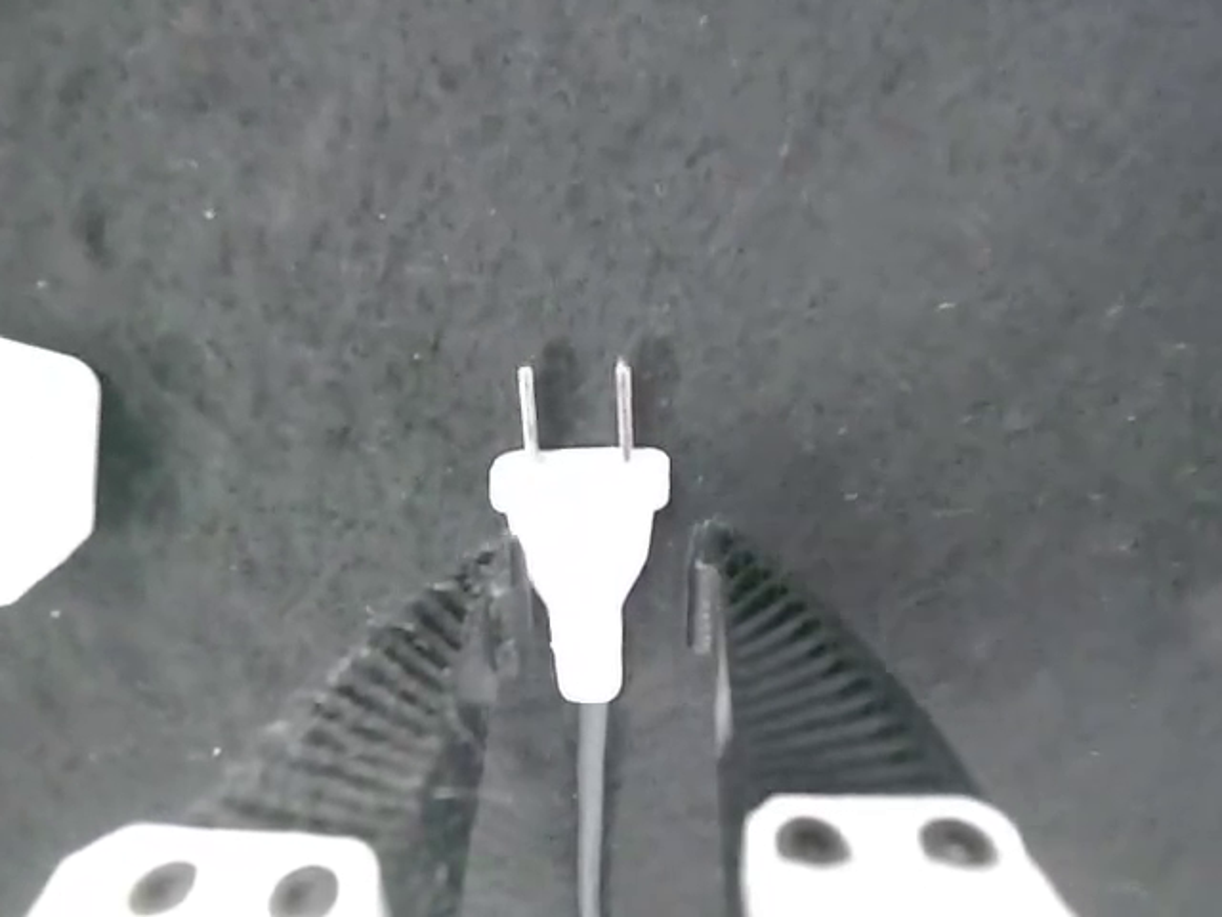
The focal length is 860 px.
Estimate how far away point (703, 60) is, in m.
0.106
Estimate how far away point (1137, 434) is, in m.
0.125
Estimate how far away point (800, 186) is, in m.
0.112
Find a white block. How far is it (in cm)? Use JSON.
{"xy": [35, 469], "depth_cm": 11.6}
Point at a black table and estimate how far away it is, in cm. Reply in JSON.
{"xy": [955, 230], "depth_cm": 11.4}
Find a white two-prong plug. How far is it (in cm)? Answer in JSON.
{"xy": [577, 545], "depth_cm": 11.4}
